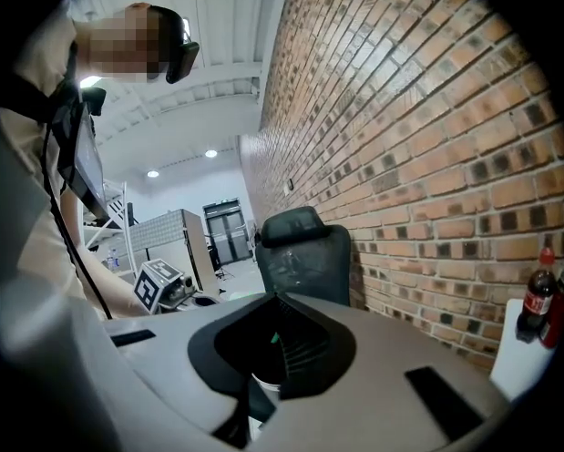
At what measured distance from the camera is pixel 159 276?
0.584ft

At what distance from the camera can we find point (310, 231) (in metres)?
0.648

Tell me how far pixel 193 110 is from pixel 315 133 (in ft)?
5.456

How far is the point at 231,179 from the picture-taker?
556.6 centimetres

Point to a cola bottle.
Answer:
(535, 303)

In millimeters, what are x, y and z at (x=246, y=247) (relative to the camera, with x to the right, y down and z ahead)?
(-1513, 921, 5706)

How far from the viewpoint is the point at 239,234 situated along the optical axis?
18.555ft

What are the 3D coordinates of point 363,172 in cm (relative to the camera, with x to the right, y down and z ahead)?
(31.8, -20.5, 47.3)

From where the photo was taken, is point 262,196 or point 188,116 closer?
point 188,116

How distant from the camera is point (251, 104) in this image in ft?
4.393

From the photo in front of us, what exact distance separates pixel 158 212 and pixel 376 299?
23.907 feet

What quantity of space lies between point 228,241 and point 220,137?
4.643 metres

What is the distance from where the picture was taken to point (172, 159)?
4.655m

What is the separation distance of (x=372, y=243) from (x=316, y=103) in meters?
0.721

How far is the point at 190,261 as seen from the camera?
1900 mm

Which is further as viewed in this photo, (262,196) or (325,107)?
(262,196)

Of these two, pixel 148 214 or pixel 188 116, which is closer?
pixel 188 116

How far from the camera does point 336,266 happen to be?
1.958 ft
